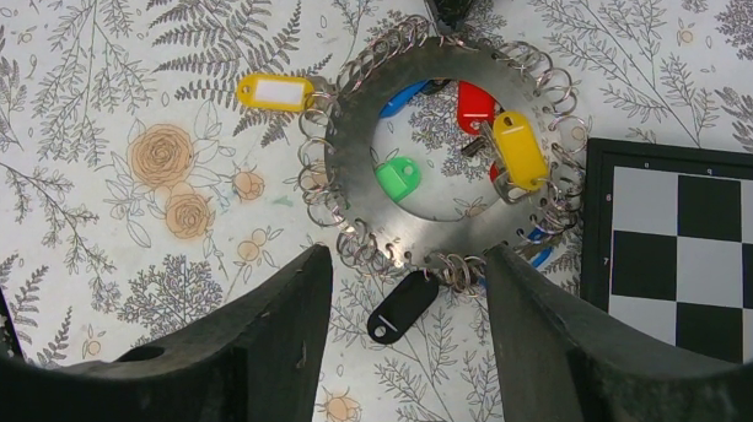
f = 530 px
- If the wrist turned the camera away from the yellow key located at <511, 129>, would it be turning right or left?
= left
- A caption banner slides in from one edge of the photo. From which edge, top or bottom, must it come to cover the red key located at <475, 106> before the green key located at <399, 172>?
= top
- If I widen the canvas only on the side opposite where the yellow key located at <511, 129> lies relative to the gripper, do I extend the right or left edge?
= left
